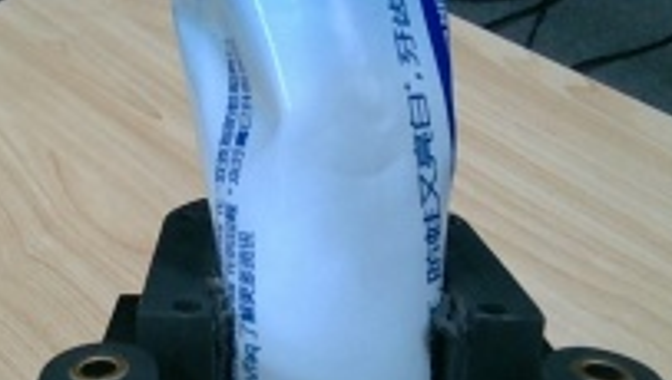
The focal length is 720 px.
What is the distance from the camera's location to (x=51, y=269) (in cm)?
31.8

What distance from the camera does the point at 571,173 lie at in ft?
1.182

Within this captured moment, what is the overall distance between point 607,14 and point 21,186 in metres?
1.340

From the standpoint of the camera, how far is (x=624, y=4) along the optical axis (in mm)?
1482

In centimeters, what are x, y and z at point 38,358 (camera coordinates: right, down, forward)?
(-12.6, 7.1, 28.9)

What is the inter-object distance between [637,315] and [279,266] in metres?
0.267

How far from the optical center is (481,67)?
0.411 m

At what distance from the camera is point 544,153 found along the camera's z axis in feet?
1.210

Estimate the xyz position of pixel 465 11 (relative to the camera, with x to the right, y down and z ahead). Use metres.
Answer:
(0.246, -0.348, 1.472)

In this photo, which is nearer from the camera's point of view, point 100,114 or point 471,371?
point 471,371

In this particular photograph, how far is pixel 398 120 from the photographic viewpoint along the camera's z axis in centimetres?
8.2

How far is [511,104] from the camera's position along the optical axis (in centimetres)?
39.1

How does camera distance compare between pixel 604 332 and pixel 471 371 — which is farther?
pixel 604 332

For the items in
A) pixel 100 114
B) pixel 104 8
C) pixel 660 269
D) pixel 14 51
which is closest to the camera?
pixel 660 269

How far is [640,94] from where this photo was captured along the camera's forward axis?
51.83 inches

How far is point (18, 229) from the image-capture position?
0.333m

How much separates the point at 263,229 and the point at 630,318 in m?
0.266

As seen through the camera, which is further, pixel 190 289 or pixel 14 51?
pixel 14 51

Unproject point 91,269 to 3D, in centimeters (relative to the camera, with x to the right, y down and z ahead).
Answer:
(-11.3, 3.6, 31.8)

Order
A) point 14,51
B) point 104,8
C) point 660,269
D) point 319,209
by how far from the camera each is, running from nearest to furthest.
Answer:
point 319,209 < point 660,269 < point 14,51 < point 104,8
